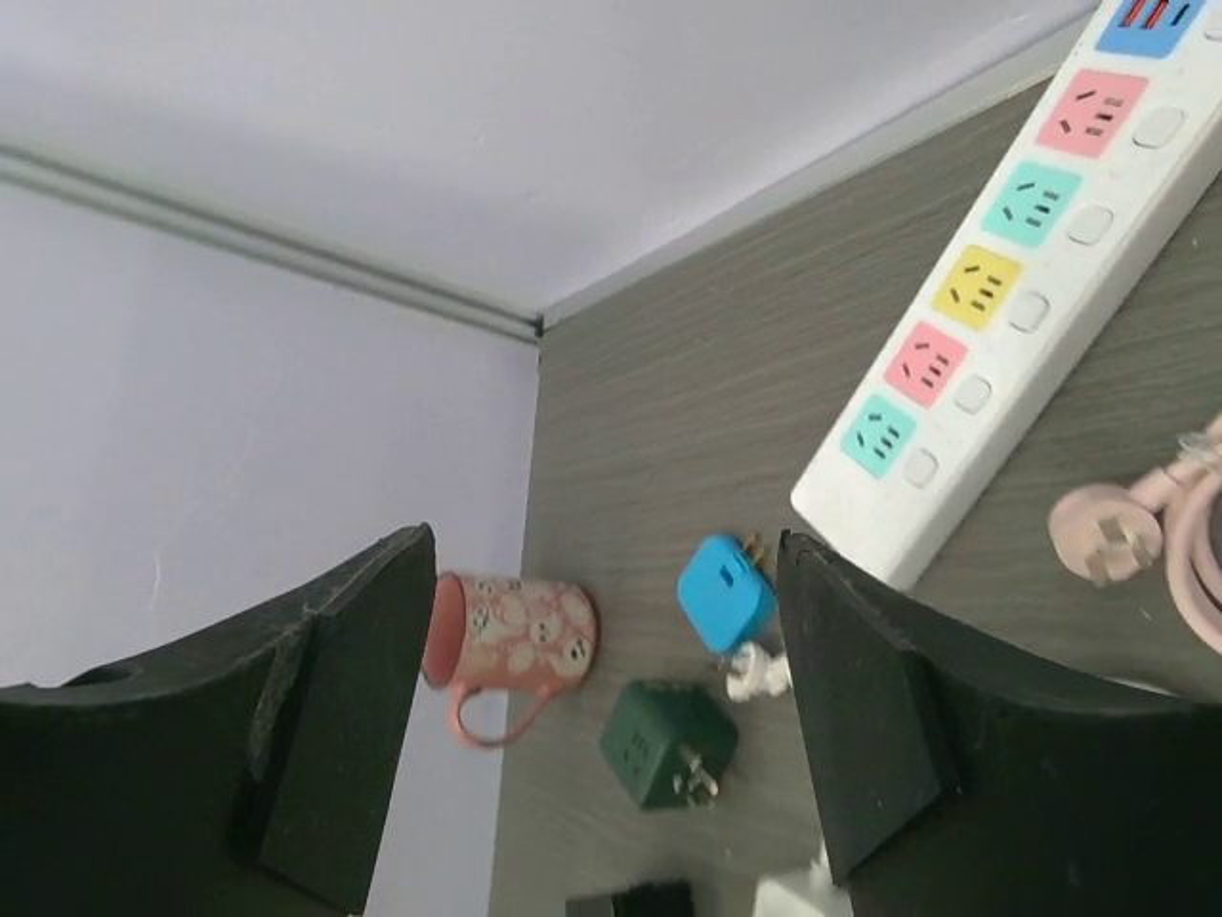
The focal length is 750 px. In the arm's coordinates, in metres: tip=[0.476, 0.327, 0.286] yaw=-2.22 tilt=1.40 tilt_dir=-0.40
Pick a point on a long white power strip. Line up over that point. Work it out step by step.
Long white power strip: pixel (1114, 157)
Spot straight below the gripper: (1156, 655)
Error right in the image ≈ 0.047 m, after correcting for the viewing angle (in raw pixels, the point is left of the landing spot)
Error up in the image ≈ 0.194 m
Image right, in the arm's axes = (cos(yaw), sin(yaw)) = (cos(-2.22), sin(-2.22)) = (-0.605, -0.797)
Image up, in the arm's axes = (-sin(yaw), cos(yaw)) = (0.797, -0.605)
Move = error right × image right + error up × image up = 0.047 × (-0.605, -0.797) + 0.194 × (0.797, -0.605) = (0.126, -0.155) m
New position = tip + move = (0.476, 0.327) + (0.126, -0.155) = (0.602, 0.172) m
Length of the move = √(0.126² + (-0.155)²) = 0.200 m
Lined up already (within 0.02 m)? 0.200 ≥ 0.02, so no
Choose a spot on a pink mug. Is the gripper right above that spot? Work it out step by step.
Pink mug: pixel (503, 635)
Spot straight below the gripper: (1156, 655)
Error right in the image ≈ -0.371 m
Error up in the image ≈ 0.047 m
Image right, in the arm's axes = (cos(yaw), sin(yaw)) = (cos(-2.22), sin(-2.22)) = (-0.605, -0.797)
Image up, in the arm's axes = (-sin(yaw), cos(yaw)) = (0.797, -0.605)
Move = error right × image right + error up × image up = -0.371 × (-0.605, -0.797) + 0.047 × (0.797, -0.605) = (0.262, 0.267) m
New position = tip + move = (0.476, 0.327) + (0.262, 0.267) = (0.738, 0.594) m
Length of the move = √(0.262² + 0.267²) = 0.374 m
Lined up (within 0.02 m)? 0.374 ≥ 0.02, so no
